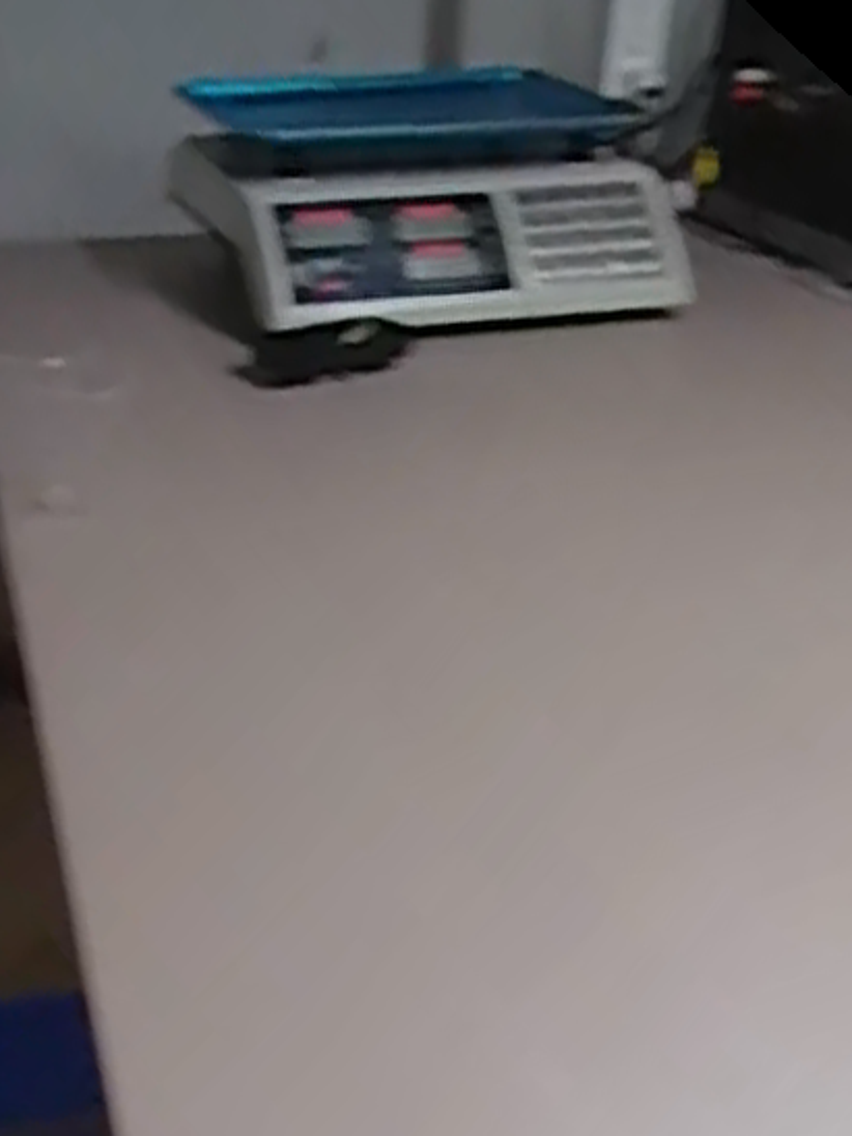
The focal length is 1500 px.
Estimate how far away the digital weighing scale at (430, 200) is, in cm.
121.3
